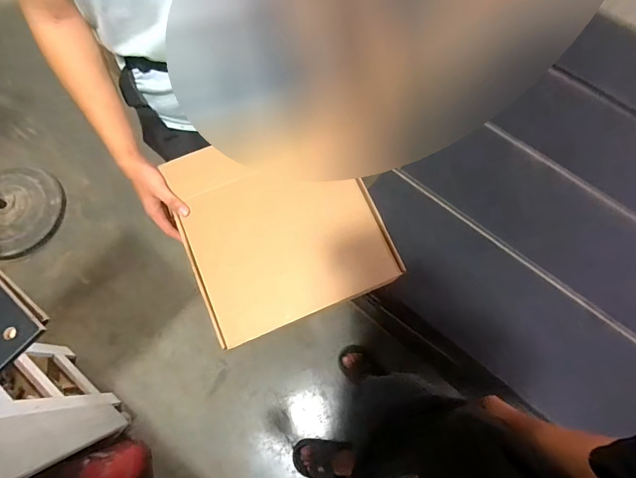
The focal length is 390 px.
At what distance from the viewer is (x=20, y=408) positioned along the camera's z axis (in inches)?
39.13

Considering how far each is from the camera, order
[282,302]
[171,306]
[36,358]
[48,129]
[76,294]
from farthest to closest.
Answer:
[48,129], [171,306], [76,294], [36,358], [282,302]

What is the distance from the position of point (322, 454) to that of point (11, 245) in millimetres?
1494

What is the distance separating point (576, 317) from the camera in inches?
38.51

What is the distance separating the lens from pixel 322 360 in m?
1.47

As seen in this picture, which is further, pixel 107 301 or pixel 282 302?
pixel 107 301

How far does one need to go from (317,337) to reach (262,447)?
0.42 metres

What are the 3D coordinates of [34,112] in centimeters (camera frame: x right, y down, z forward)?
(-140.3, -62.4, 193.4)

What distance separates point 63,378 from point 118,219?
67.9 centimetres

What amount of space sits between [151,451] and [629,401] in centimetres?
147.6

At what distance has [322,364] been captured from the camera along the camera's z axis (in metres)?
1.46

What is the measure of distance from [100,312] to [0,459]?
0.82 m

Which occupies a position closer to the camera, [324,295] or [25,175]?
[324,295]

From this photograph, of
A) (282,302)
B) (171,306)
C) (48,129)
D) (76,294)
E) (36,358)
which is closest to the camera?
(282,302)

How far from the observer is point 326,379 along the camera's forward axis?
1460mm

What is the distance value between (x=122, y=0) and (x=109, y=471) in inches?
47.62

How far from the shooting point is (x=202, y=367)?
5.267ft

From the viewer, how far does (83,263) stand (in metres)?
1.59

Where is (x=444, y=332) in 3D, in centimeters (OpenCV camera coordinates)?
(30.6, 22.7, 94.8)

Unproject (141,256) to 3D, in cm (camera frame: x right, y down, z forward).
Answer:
(-77.7, 7.7, 172.0)

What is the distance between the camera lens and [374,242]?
0.68m

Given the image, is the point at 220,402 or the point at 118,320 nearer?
the point at 220,402

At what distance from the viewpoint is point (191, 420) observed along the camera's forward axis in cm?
143.6
